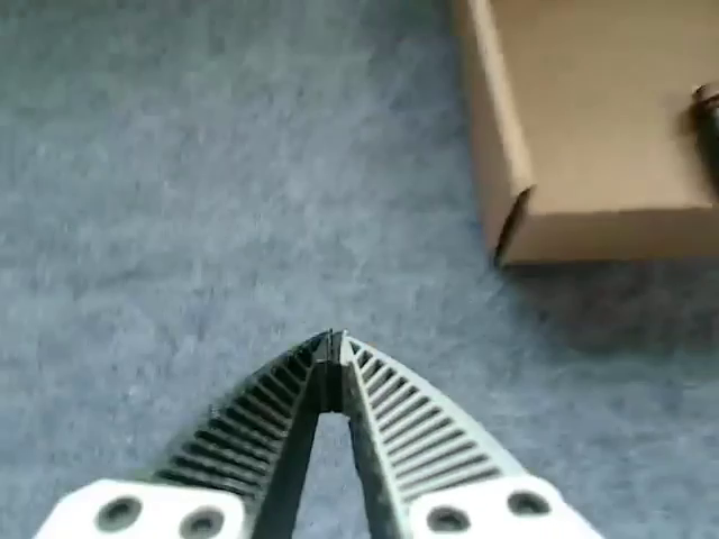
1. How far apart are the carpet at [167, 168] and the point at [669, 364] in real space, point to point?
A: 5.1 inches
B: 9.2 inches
B
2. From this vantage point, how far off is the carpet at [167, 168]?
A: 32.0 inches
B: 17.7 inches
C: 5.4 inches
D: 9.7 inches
D
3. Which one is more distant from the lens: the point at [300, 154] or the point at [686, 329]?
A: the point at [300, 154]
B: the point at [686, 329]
A
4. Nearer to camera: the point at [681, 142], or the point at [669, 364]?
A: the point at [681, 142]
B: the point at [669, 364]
B
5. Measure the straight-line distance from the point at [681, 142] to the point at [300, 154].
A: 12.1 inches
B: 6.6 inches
B
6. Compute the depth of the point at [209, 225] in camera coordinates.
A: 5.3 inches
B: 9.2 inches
B
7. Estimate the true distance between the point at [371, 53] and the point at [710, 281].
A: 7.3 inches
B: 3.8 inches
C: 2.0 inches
A
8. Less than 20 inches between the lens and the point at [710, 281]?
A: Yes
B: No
A
